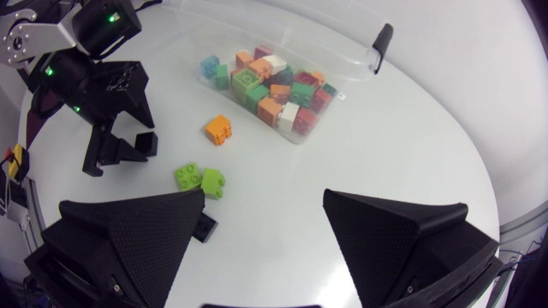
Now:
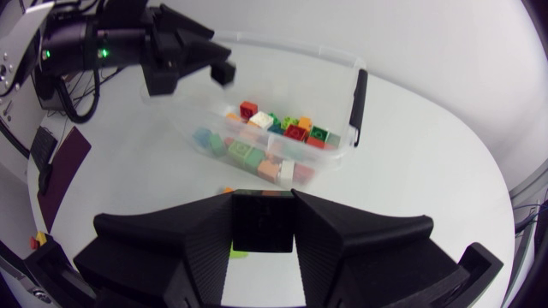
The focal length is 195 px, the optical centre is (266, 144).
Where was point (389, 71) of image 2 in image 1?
[409, 66]
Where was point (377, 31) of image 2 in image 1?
[405, 23]
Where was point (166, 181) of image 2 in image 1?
[158, 105]
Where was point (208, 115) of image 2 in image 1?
[226, 11]
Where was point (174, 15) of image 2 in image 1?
out of view
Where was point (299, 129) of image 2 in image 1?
[311, 78]
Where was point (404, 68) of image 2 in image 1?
[425, 66]
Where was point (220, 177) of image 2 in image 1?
[215, 110]
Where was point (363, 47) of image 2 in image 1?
hidden
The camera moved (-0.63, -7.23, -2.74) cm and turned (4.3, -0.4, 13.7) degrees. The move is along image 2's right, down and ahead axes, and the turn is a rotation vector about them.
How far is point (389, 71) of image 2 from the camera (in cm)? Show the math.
Match in image 1: (409, 66)
Lens distortion: too large to triangulate
Depth by eye ≈ 46.4 cm
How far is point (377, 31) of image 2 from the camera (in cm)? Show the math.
Match in image 1: (405, 23)
Lens distortion: too large to triangulate
Depth by eye ≈ 39.0 cm
